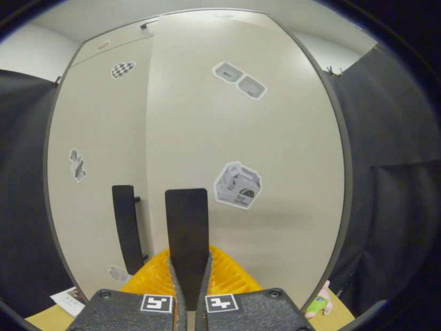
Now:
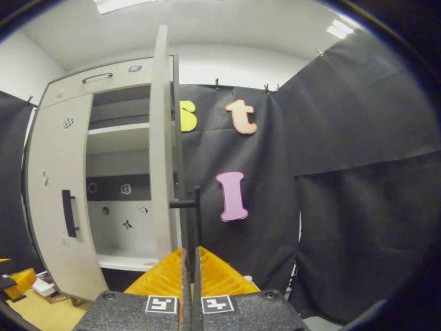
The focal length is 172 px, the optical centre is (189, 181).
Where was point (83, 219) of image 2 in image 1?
[160, 241]
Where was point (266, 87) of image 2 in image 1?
[329, 69]
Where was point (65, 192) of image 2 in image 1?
[122, 189]
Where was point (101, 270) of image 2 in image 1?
hidden
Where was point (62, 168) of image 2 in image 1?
[113, 143]
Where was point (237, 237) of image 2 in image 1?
hidden
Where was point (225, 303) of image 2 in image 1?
on the gripper
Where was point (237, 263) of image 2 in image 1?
hidden
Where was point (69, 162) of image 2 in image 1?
[128, 129]
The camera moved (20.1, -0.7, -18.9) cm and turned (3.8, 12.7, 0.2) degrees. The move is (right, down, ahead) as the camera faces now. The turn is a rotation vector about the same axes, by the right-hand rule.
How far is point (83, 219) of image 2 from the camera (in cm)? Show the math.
In image 1: (160, 241)
Lens distortion: too large to triangulate
Estimated depth ≈ 39.4 cm
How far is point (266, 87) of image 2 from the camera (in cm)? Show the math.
In image 1: (329, 69)
Lens distortion: too large to triangulate
Estimated depth ≈ 101.2 cm
